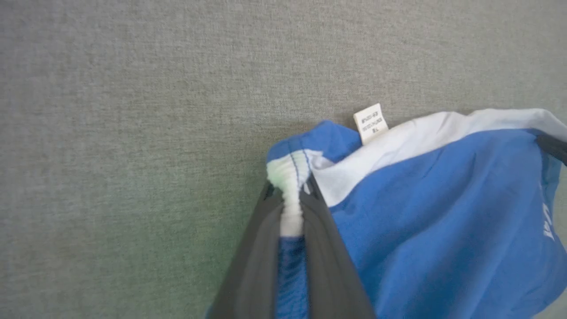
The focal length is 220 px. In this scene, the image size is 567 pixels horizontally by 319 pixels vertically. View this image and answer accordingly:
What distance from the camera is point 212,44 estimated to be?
0.12 metres

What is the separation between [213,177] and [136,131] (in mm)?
44

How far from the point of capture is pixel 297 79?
0.429 feet

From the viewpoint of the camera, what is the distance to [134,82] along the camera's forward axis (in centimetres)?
10.9

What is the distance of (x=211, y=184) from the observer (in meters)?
0.12

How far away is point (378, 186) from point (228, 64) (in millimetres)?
114

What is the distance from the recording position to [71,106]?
0.10 metres

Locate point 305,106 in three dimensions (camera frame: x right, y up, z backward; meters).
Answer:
(0.015, 0.027, -0.132)

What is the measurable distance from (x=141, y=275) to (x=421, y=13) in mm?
250

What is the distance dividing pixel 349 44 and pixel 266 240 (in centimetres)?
13.1

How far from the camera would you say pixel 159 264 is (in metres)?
0.11

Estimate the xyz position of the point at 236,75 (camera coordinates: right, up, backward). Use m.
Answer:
(-0.025, 0.042, -0.122)

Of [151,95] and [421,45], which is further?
[421,45]

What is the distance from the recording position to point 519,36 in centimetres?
19.2

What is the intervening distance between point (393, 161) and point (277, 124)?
0.08m

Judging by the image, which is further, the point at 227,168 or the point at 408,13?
the point at 408,13

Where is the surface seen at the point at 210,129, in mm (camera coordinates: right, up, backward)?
(-38, 12, -118)

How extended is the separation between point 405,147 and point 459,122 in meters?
0.05

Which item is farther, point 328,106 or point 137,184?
point 328,106

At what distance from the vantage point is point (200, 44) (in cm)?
11.7

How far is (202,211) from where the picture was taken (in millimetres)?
116
